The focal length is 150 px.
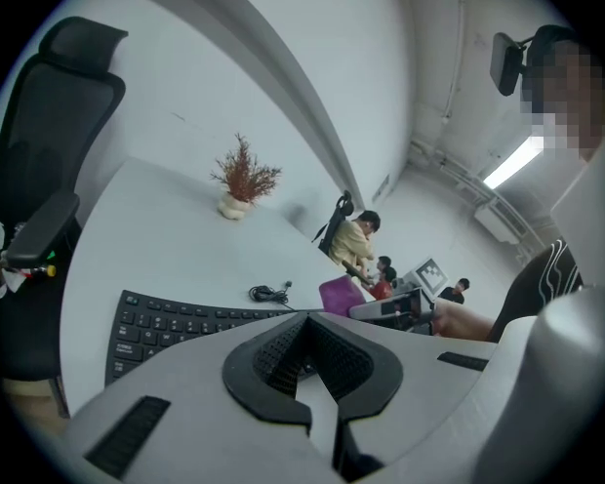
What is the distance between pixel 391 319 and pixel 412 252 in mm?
3228

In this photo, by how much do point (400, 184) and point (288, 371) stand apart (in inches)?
149.83

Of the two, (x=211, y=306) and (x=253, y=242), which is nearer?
(x=211, y=306)

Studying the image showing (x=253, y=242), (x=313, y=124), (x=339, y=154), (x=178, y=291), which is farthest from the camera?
(x=339, y=154)

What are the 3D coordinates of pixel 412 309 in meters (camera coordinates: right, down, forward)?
(0.184, 0.114, 0.201)

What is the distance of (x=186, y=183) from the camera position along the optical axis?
0.52 m

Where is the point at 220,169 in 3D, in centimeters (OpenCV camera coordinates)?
(-44.6, -39.3, 69.1)

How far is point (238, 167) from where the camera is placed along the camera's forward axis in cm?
44.7

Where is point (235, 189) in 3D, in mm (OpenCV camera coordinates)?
(-233, -182, 474)

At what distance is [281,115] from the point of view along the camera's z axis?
709 millimetres

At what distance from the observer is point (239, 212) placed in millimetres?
528

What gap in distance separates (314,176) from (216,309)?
130.6cm

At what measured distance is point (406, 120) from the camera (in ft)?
4.79

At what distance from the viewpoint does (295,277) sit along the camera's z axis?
1.450 feet

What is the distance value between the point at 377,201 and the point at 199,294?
310.3 centimetres

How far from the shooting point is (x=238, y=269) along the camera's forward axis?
12.36 inches

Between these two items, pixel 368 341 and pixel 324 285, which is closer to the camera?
pixel 368 341

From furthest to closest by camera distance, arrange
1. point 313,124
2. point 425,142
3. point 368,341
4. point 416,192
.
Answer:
point 416,192
point 425,142
point 313,124
point 368,341

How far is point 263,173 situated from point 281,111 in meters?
0.56

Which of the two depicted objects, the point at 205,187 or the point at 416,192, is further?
the point at 416,192

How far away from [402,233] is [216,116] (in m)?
3.41

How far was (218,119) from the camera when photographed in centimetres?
52.0

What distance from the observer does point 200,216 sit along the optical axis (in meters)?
0.40
